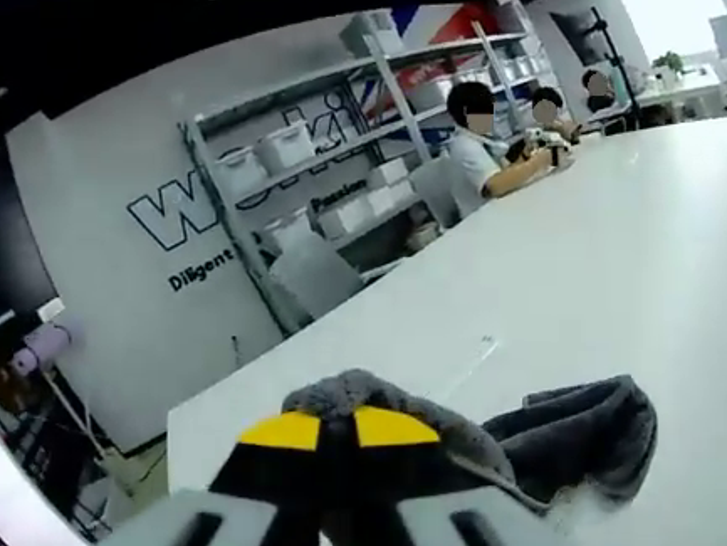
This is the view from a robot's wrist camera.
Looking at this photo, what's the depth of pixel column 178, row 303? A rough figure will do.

2.3 m

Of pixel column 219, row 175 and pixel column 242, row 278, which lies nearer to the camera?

pixel column 219, row 175

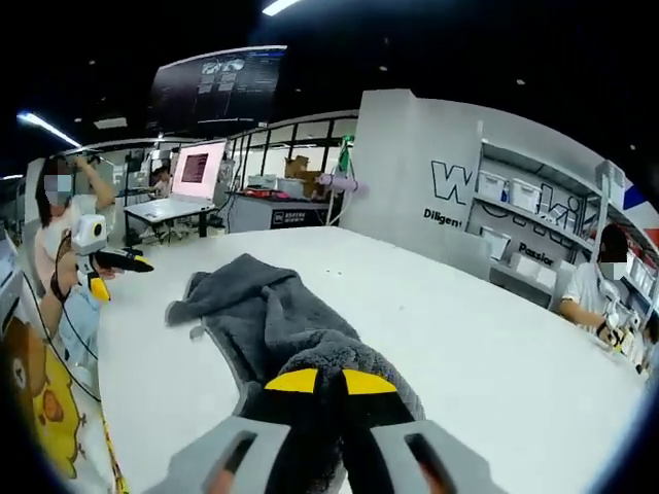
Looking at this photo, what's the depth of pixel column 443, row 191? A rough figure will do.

2.2 m

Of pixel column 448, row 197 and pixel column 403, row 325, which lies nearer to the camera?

pixel column 403, row 325

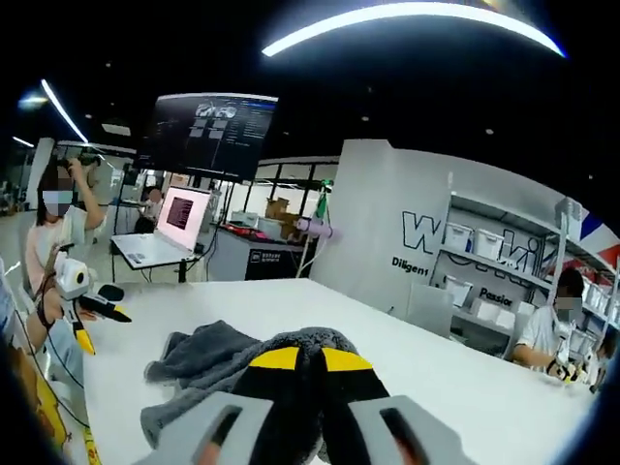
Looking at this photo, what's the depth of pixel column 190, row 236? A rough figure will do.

0.7 m

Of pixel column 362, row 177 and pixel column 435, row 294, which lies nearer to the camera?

pixel column 435, row 294

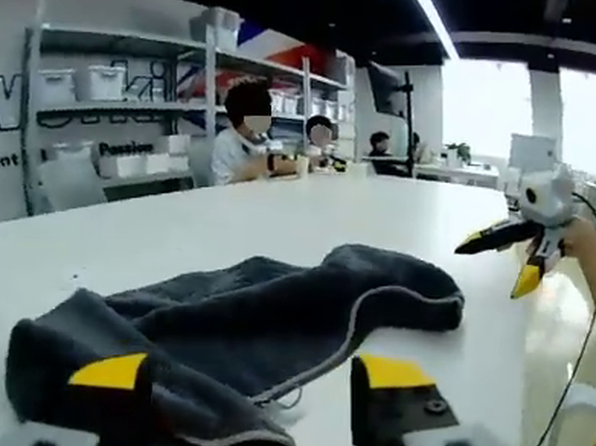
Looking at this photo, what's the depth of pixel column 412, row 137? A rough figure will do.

2.2 m

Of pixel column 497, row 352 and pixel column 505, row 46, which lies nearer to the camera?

pixel column 497, row 352

